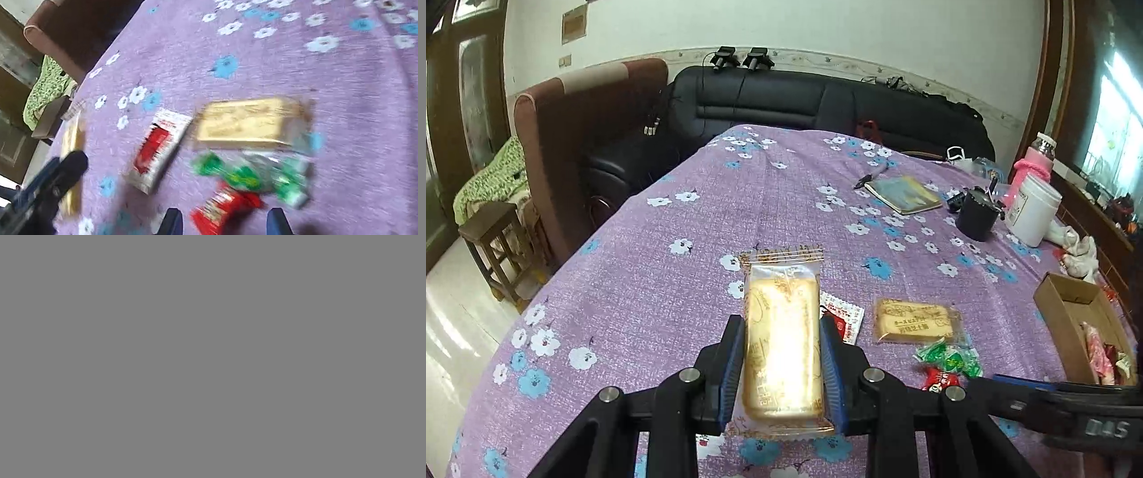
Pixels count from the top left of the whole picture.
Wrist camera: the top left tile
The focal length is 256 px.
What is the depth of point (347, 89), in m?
0.154
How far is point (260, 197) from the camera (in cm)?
15.2
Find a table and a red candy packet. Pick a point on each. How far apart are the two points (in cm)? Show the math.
Table: pixel (371, 111), depth ≈ 13.9 cm
Red candy packet: pixel (224, 214), depth ≈ 14.5 cm
Offset across the image ≈ 11.1 cm
Depth offset = 14.5 − 13.9 = 0.6 cm
Distance = √(offset across the image² + depth offset²) = √(11.1² + 0.6²) = 11.1 cm
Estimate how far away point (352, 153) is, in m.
0.136
